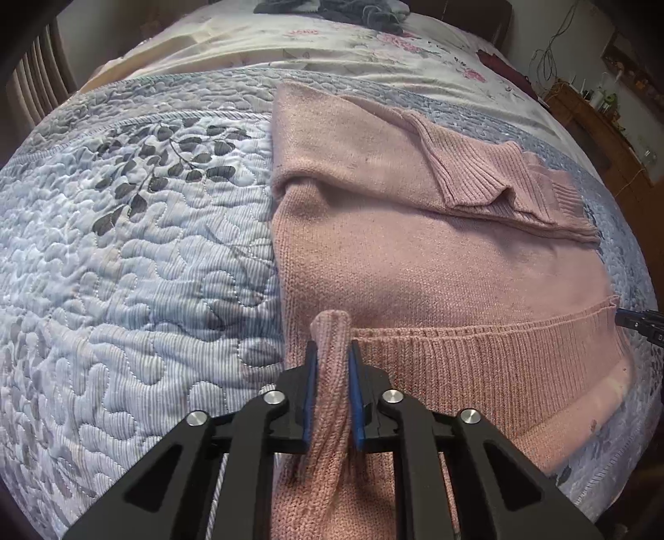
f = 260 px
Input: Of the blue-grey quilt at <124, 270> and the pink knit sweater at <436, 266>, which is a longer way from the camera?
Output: the pink knit sweater
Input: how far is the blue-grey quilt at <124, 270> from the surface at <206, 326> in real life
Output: 74 millimeters
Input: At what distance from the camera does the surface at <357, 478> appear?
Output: 97 millimeters
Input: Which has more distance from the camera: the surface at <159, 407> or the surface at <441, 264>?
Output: the surface at <441, 264>
